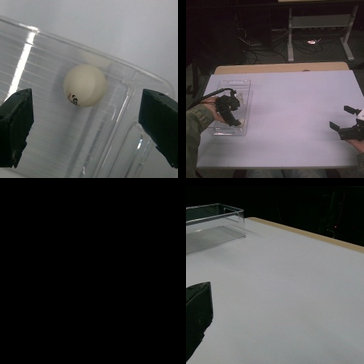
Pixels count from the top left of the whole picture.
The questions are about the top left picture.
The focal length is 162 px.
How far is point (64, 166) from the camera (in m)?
0.192
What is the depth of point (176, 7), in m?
0.167
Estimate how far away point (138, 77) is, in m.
0.177
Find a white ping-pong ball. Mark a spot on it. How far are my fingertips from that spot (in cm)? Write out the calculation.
Where the fingertips would meet: at (86, 99), depth: about 11.4 cm
White ping-pong ball: at (84, 85), depth: about 13.7 cm
Forward = object depth - fingertip depth = 13.7 - 11.4 = 2.3 cm
Right of the fingertips: about 0.1 cm
Down from the fingertips: about -1.0 cm
Distance = sqrt(forward^2 + right^2 + down^2) = sqrt(2.3^2 + 0.1^2 + (-1.0)^2) = 2.5 cm
